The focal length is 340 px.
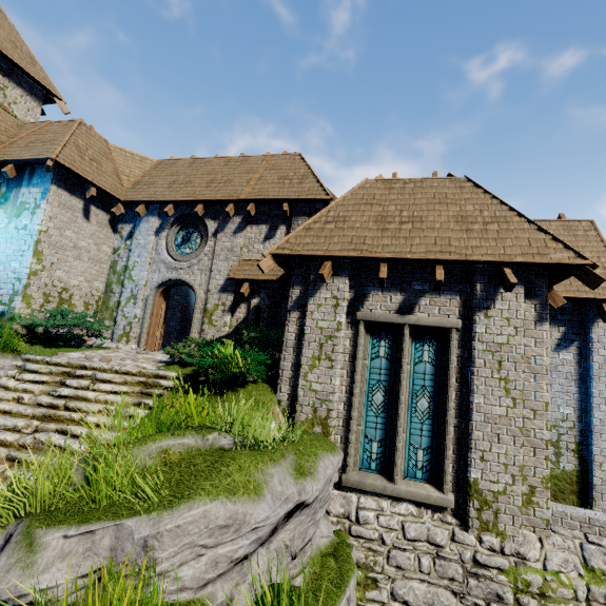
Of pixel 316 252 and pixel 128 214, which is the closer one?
pixel 316 252

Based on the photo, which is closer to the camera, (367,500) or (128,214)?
(367,500)

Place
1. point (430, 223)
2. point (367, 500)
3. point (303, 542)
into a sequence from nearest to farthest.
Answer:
point (303, 542) → point (367, 500) → point (430, 223)

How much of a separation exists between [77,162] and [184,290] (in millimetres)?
8299

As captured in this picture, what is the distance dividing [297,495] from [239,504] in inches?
44.1

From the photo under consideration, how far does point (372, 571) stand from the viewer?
22.0ft

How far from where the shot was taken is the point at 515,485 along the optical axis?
21.6 feet

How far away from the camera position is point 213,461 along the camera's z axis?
14.4ft

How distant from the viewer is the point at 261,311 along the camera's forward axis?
1201cm

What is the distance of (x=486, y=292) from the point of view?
7.38m

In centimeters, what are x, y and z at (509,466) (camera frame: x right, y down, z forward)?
(416, 328, 668)

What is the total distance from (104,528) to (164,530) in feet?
2.07

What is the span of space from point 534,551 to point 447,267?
5.89m

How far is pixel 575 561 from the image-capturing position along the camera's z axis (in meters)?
6.96

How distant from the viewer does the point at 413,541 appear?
6718 millimetres

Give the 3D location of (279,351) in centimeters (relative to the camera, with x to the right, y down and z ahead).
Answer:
(-71, 151, 1061)

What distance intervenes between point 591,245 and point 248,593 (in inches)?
509

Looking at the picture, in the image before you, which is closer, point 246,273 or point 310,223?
point 310,223

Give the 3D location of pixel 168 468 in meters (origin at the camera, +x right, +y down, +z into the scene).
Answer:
(-1.71, 2.10, 4.32)

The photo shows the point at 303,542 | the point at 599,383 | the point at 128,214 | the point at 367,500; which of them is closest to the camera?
the point at 303,542

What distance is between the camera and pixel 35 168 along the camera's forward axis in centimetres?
1212

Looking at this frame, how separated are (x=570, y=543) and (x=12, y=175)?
1896cm

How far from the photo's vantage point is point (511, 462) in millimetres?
6685
